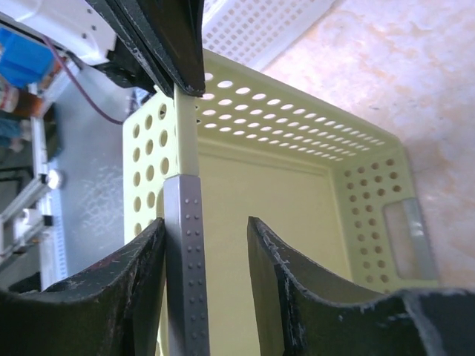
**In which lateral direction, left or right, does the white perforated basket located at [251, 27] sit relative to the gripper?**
Right.

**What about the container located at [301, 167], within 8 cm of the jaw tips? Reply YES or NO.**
NO.

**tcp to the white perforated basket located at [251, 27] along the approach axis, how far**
35.8 cm.

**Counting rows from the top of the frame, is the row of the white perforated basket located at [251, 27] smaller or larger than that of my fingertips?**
Smaller.

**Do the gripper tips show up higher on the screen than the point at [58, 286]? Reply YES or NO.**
YES.

